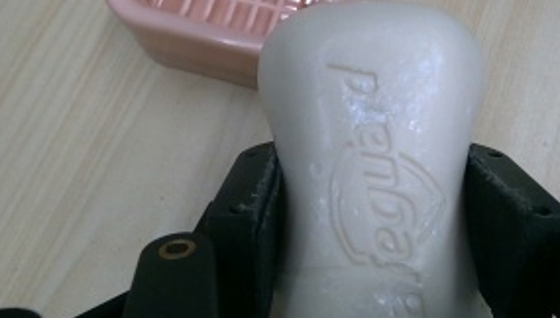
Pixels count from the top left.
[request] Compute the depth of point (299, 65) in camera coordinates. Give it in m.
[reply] About 0.078 m.
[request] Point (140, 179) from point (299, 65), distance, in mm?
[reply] About 112 mm.
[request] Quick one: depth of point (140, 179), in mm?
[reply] About 172 mm.
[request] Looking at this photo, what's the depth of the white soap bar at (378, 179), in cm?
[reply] About 7.1 cm.
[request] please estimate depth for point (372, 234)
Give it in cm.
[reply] About 6.9 cm.
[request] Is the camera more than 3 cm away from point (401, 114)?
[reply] Yes.
